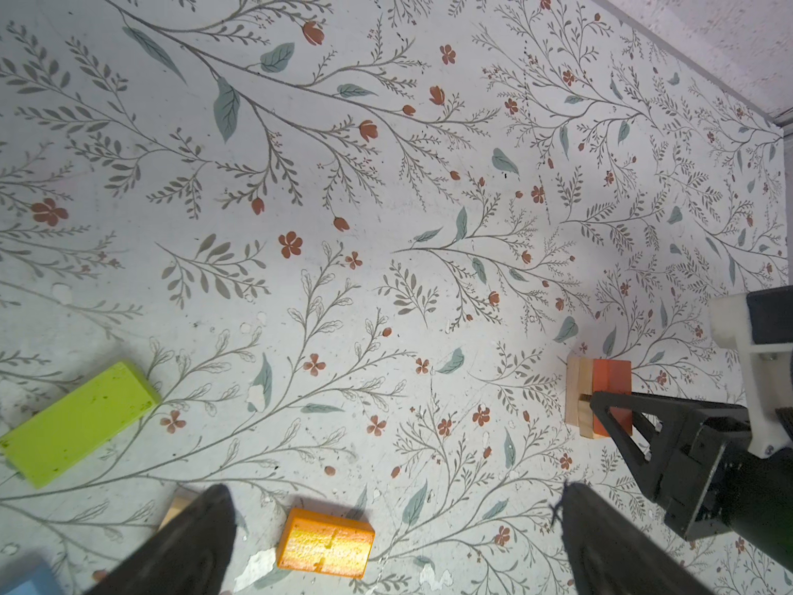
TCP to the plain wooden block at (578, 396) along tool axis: 19 cm
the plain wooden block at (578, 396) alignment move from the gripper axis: right 16 cm, down 12 cm
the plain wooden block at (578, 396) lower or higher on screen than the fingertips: higher
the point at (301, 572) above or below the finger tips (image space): below
